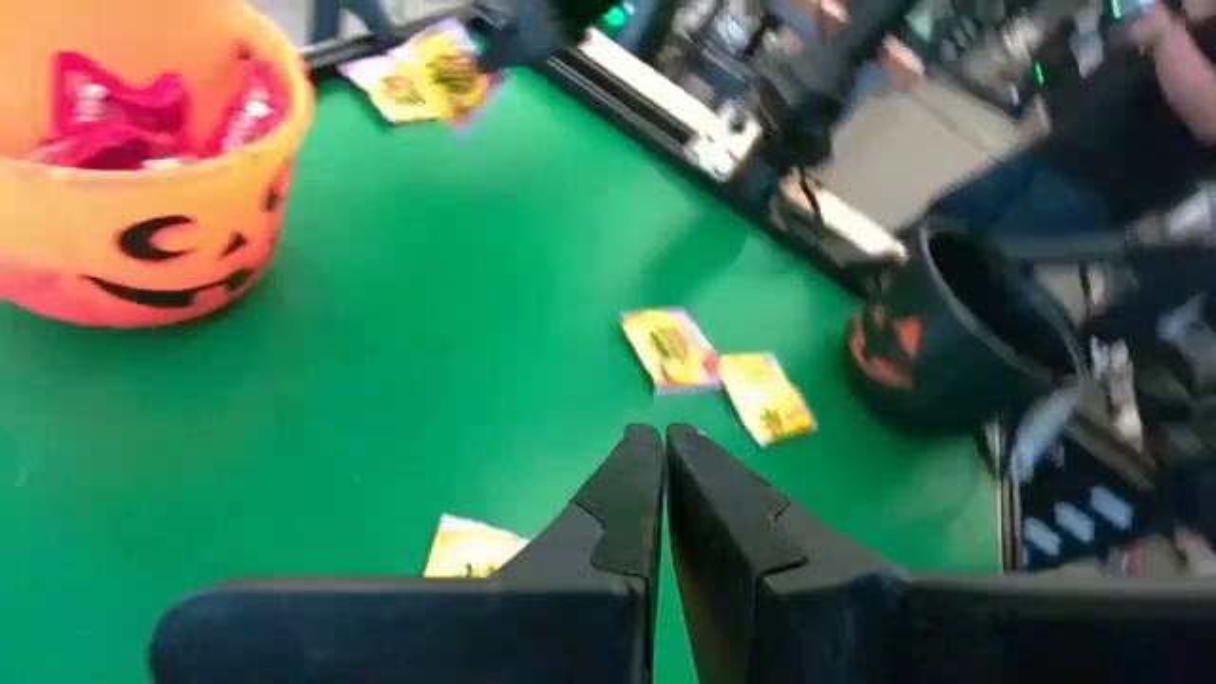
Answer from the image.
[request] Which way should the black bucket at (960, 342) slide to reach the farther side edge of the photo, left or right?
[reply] left
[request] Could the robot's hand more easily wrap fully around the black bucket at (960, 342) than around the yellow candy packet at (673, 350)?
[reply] no
